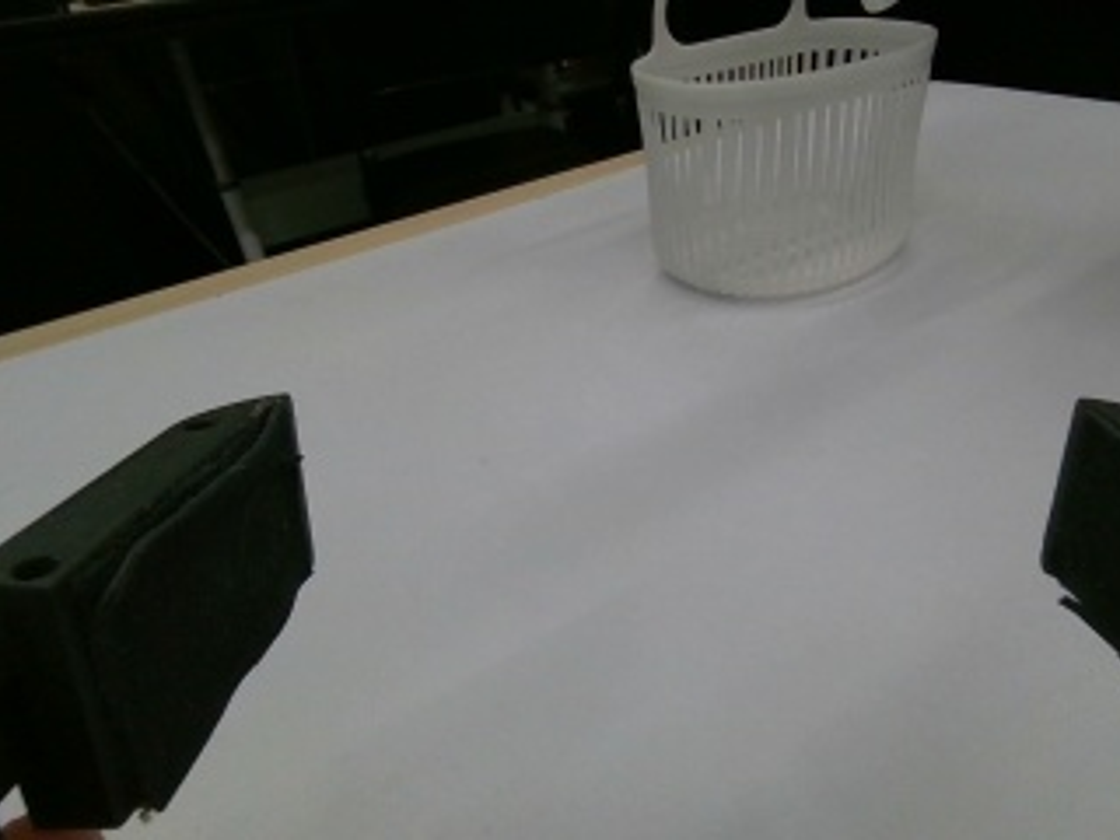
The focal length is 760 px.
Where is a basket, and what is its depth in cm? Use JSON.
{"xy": [778, 110], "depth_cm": 29.7}
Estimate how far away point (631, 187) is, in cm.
49.6
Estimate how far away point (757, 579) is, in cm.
20.9
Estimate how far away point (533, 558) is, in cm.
22.3
